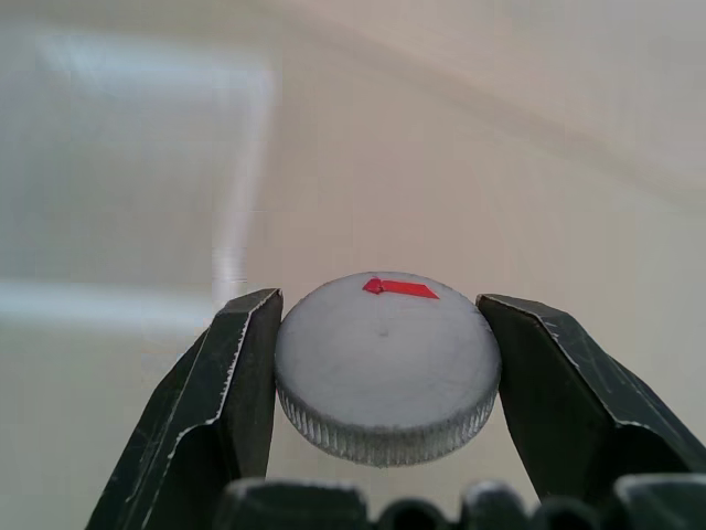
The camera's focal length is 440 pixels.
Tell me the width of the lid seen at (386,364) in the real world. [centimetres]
4.3cm
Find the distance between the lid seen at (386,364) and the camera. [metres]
0.080m
